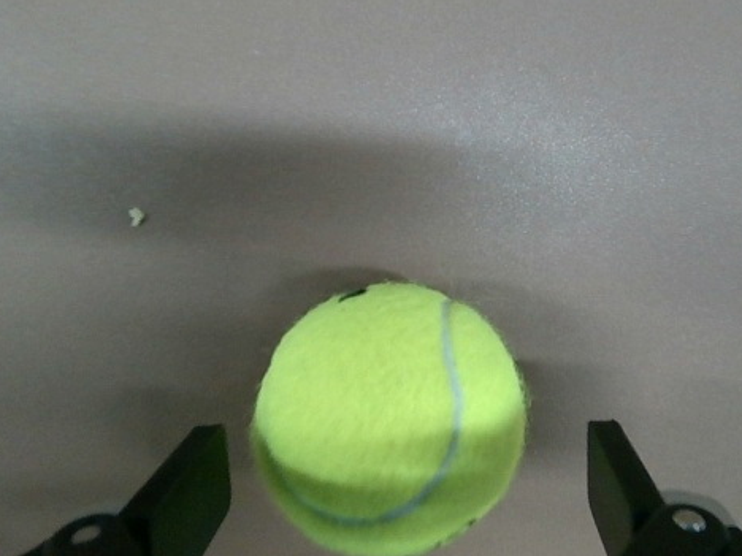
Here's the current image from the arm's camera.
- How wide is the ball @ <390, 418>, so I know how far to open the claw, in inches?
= 2.5
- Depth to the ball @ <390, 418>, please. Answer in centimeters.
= 13.0
